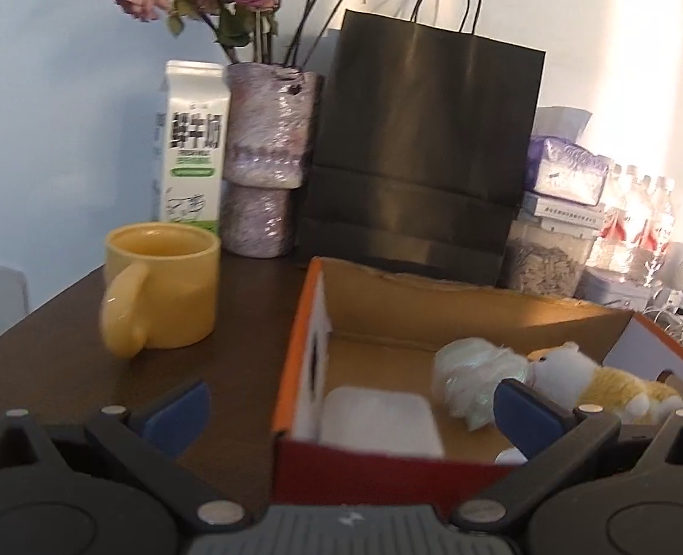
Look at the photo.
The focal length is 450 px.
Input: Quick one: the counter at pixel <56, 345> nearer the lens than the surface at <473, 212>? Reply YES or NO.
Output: YES.
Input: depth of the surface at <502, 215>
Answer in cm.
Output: 52.0
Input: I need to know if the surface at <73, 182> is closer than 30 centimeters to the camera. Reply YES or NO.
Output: NO.
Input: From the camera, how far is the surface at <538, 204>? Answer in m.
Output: 0.472
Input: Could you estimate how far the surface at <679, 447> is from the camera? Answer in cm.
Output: 7.2
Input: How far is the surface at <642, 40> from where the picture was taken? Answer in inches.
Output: 20.6
